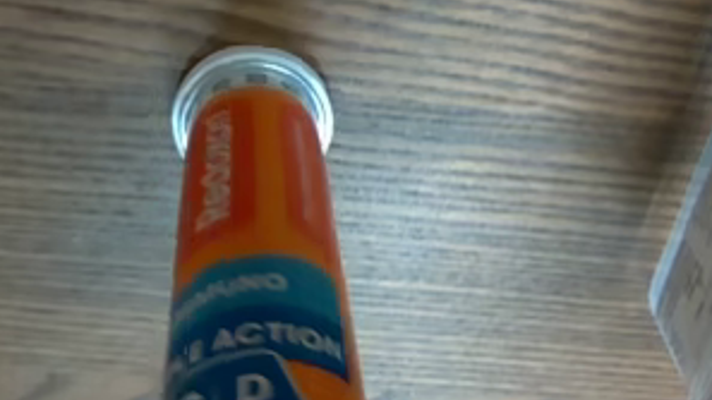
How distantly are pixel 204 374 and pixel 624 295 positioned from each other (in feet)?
0.479

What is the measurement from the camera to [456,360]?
0.219 metres

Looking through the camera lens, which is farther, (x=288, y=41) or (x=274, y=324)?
(x=288, y=41)

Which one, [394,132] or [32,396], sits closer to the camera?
[394,132]

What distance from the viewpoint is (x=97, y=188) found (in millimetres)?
179

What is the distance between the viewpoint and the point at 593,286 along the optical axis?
0.676 feet

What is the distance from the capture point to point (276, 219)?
11.6 cm

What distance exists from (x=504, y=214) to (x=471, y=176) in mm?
15

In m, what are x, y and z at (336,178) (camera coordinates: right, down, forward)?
(-0.005, -0.005, 0.182)

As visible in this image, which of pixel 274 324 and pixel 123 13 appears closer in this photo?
pixel 274 324

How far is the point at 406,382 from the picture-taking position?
0.729 feet

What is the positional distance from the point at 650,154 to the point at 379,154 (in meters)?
0.063

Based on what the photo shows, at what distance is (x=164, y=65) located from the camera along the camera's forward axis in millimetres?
164

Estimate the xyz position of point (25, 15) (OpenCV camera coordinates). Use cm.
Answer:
(-6.8, -3.8, 15.5)

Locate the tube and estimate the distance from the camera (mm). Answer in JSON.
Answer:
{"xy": [252, 355], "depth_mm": 93}

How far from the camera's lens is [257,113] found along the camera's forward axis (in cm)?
14.2

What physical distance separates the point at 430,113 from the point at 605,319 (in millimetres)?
82

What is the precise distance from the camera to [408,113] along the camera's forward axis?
0.174 metres
